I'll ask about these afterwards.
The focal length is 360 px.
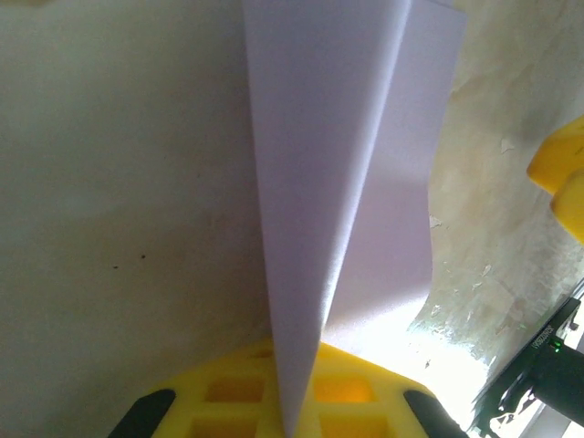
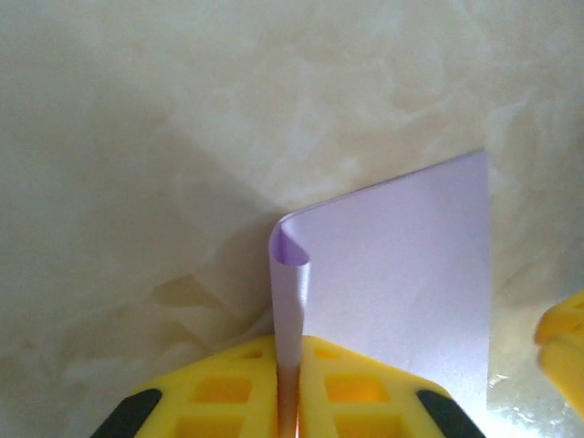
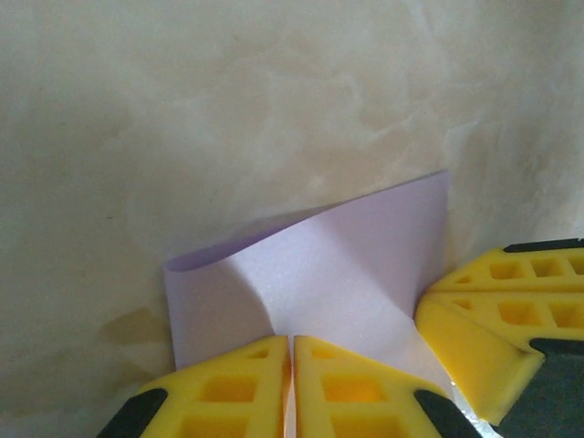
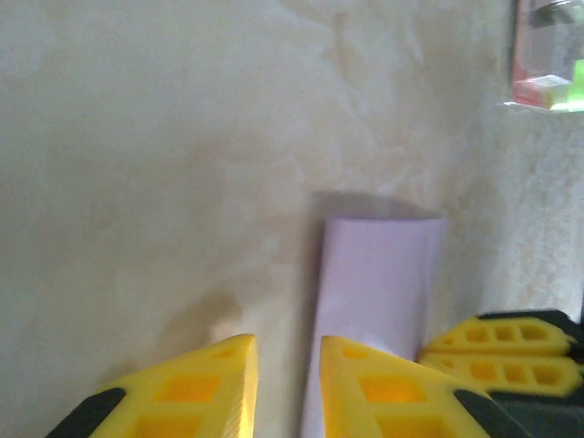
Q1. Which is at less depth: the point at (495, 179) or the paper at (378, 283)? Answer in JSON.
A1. {"result": "paper at (378, 283)"}

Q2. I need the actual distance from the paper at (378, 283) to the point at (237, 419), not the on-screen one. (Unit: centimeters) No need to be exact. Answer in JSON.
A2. {"result_cm": 10}

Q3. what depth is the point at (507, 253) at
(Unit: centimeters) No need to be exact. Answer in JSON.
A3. {"result_cm": 26}

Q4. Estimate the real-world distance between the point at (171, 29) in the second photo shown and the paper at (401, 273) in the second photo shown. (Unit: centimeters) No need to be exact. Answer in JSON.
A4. {"result_cm": 9}

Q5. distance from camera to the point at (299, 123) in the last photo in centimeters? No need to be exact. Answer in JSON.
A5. {"result_cm": 11}

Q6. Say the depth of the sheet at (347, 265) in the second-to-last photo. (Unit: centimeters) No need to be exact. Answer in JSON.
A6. {"result_cm": 10}

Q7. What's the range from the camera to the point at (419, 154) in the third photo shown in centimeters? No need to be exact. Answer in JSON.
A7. {"result_cm": 11}

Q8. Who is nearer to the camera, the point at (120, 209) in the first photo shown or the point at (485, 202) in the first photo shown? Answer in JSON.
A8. {"result": "point at (120, 209) in the first photo shown"}

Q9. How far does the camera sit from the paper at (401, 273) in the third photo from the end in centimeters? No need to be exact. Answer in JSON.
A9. {"result_cm": 11}

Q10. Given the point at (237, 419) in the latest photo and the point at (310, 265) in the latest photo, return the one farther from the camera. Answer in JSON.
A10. {"result": "point at (310, 265) in the latest photo"}

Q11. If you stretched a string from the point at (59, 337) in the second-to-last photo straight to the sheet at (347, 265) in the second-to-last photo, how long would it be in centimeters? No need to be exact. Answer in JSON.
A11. {"result_cm": 7}

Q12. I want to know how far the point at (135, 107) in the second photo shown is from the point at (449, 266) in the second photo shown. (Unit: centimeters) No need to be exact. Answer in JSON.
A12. {"result_cm": 10}

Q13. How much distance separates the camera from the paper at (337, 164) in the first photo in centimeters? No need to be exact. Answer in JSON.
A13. {"result_cm": 7}

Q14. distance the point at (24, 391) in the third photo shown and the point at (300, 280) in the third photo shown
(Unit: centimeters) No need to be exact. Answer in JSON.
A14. {"result_cm": 6}

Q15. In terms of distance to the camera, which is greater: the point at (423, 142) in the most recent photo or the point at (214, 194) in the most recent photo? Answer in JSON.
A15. {"result": "point at (423, 142) in the most recent photo"}

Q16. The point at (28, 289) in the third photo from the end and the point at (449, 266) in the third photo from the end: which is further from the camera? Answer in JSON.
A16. {"result": "point at (449, 266) in the third photo from the end"}

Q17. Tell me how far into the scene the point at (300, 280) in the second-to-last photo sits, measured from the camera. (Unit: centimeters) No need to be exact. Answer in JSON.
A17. {"result_cm": 9}

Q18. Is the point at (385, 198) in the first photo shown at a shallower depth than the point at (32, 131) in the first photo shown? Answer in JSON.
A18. {"result": false}

